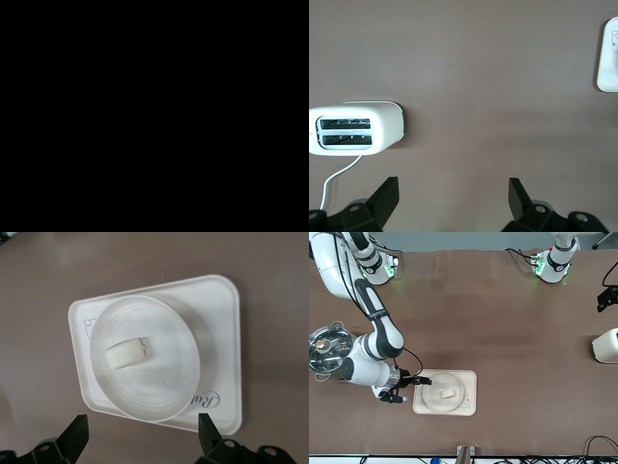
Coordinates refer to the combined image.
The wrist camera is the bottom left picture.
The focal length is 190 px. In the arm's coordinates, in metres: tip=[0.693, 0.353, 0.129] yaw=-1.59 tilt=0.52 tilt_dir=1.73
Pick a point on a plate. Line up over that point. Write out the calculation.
Plate: at (164, 391)
Going straight down, the gripper lands at: (190, 373)
Offset right in the picture ≈ -0.041 m
Offset up in the picture ≈ -0.038 m
Picture right, in the arm's axes = (cos(yaw), sin(yaw)) = (cos(-1.59), sin(-1.59)) = (-0.019, -1.000)
Picture up, in the arm's axes = (-sin(yaw), cos(yaw)) = (1.000, -0.019)
Move = offset right × picture right + offset up × picture up = -0.041 × (-0.019, -1.000) + (-0.038) × (1.000, -0.019) = (-0.037, 0.042) m
New position = tip + move = (0.693, 0.353) + (-0.037, 0.042) = (0.656, 0.395) m
Distance to move = √((-0.037)² + 0.042²) = 0.056 m
Lined up to begin with (within 0.02 m)? 0.056 ≥ 0.02, so no
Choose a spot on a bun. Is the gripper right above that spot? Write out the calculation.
Bun: at (126, 354)
Going straight down, the gripper lands at: (190, 373)
Offset right in the picture ≈ -0.095 m
Offset up in the picture ≈ 0.024 m
Picture right, in the arm's axes = (cos(yaw), sin(yaw)) = (cos(-1.59), sin(-1.59)) = (-0.019, -1.000)
Picture up, in the arm's axes = (-sin(yaw), cos(yaw)) = (1.000, -0.019)
Move = offset right × picture right + offset up × picture up = -0.095 × (-0.019, -1.000) + 0.024 × (1.000, -0.019) = (0.026, 0.095) m
New position = tip + move = (0.693, 0.353) + (0.026, 0.095) = (0.719, 0.448) m
Distance to move = √(0.026² + 0.095²) = 0.098 m
Lined up (within 0.02 m)? 0.098 ≥ 0.02, so no
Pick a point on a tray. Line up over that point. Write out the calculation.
Tray: at (217, 309)
Going straight down, the gripper lands at: (190, 373)
Offset right in the picture ≈ 0.033 m
Offset up in the picture ≈ 0.092 m
Picture right, in the arm's axes = (cos(yaw), sin(yaw)) = (cos(-1.59), sin(-1.59)) = (-0.019, -1.000)
Picture up, in the arm's axes = (-sin(yaw), cos(yaw)) = (1.000, -0.019)
Move = offset right × picture right + offset up × picture up = 0.033 × (-0.019, -1.000) + 0.092 × (1.000, -0.019) = (0.091, -0.035) m
New position = tip + move = (0.693, 0.353) + (0.091, -0.035) = (0.784, 0.318) m
Distance to move = √(0.091² + (-0.035)²) = 0.097 m
Lined up to begin with (within 0.02 m)? 0.097 ≥ 0.02, so no
